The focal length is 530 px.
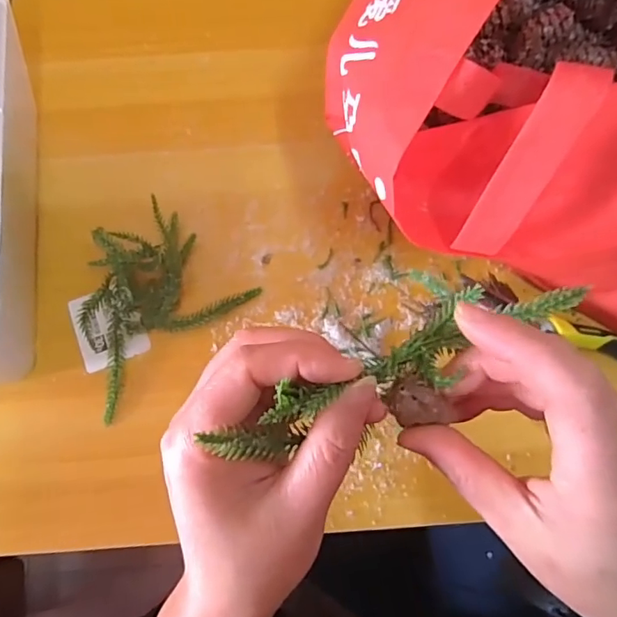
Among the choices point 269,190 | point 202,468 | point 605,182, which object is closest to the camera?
point 202,468

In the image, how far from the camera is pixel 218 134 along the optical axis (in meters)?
0.442

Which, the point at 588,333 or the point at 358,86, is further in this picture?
the point at 588,333

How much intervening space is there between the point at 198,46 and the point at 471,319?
1.351 ft

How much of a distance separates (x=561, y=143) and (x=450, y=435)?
0.137m

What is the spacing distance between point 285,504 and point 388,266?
25.0 centimetres

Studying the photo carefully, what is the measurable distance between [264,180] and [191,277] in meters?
0.101

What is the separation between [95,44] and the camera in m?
0.466

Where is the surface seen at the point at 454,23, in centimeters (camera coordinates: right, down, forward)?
(6.8, -13.3, 24.6)

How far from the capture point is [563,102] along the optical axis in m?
0.222

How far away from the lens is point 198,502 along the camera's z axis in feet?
0.592

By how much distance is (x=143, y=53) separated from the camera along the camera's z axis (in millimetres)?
467

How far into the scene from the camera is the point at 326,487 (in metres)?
0.183

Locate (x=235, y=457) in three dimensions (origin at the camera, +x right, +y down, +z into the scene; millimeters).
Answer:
(-25, 50, 178)

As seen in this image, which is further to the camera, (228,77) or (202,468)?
(228,77)

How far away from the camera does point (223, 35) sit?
47.3cm

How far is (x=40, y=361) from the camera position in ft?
1.268

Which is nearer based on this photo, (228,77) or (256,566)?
(256,566)

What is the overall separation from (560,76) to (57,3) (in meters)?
0.454

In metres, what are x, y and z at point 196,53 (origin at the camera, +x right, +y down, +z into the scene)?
(-0.099, -0.226, 0.468)

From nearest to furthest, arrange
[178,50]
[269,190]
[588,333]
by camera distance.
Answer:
[588,333]
[269,190]
[178,50]

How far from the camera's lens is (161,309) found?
389mm

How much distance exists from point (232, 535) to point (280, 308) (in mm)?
228
